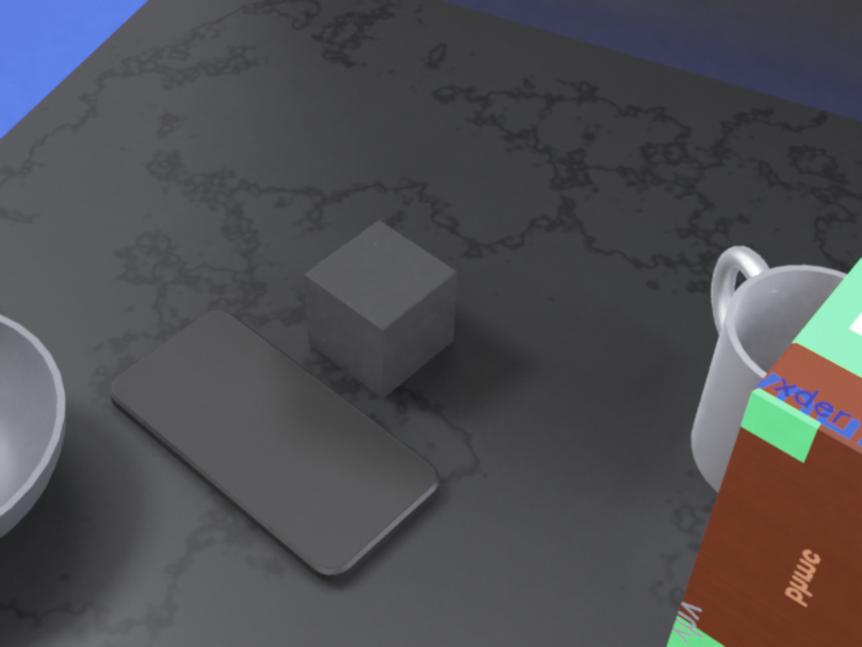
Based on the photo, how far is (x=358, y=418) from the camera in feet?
1.848

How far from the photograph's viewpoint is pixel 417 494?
0.538 meters

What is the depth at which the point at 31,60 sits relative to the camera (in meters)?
2.176

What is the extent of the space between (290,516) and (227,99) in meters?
0.283

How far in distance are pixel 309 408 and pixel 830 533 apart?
1.132 feet

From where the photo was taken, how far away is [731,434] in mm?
526

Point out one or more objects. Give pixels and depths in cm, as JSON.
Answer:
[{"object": "block", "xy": [380, 307], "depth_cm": 55.4}]

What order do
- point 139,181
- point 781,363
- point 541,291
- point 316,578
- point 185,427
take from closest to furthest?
1. point 781,363
2. point 316,578
3. point 185,427
4. point 541,291
5. point 139,181

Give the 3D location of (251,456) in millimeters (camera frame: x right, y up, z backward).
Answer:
(-76, -56, -548)

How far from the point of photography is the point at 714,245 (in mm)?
652

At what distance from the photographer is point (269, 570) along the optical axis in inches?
20.52

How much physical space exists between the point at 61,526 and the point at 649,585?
0.239 metres

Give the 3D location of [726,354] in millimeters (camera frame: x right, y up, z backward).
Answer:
(116, -12, -512)

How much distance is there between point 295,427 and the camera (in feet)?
1.834

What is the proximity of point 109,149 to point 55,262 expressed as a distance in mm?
85

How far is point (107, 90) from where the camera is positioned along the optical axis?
0.721 meters

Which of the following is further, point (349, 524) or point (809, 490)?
point (349, 524)
